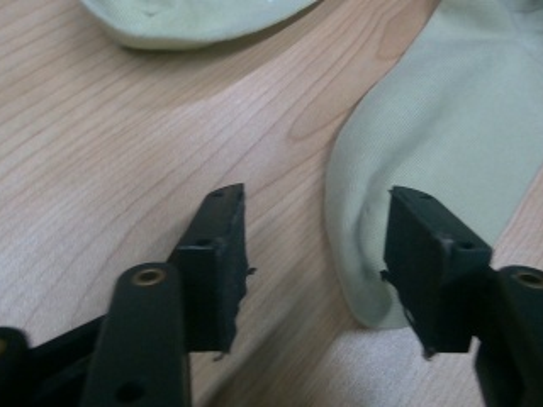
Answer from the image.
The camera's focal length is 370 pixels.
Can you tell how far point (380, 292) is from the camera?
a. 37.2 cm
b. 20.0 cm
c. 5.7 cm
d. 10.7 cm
d.
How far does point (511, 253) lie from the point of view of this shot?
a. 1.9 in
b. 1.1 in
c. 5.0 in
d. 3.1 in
c.
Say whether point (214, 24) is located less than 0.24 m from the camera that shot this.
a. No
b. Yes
b.
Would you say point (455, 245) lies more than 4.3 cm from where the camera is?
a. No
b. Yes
b.
